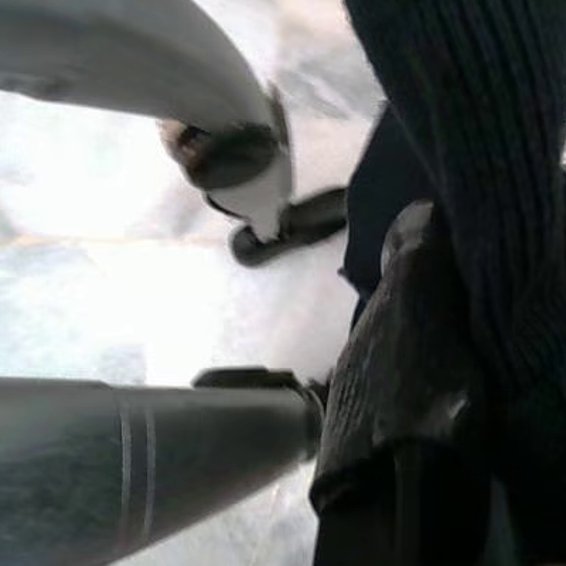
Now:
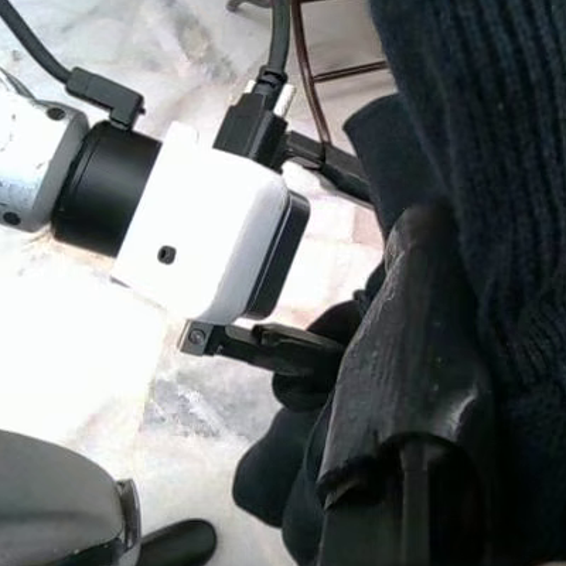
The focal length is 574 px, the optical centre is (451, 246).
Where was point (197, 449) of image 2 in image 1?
[329, 133]
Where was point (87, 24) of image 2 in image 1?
out of view
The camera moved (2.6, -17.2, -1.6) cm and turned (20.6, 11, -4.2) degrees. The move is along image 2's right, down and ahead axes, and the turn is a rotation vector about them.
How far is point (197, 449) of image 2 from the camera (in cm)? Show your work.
In image 1: (329, 133)
Lens distortion: small
Without the rotation = (329, 133) rotated by (-20.6, -11, 4.2) degrees = (209, 328)
Shift in y = 328 - 449 = -121 px
Pixels from centre = 328 - 246 = 82 px
Depth = (focal length × move down - pixels from centre × move ahead) / shift = (574 × (-17.2) - 82 × (-1.6)) / (-121) = (-9872.8 - (-131.2)) / (-121) = -9741.6 / (-121) = 80.5 cm
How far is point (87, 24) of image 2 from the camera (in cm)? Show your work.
In image 1: out of view, so can't triangulate
Depth by eye ≈ 113.8 cm
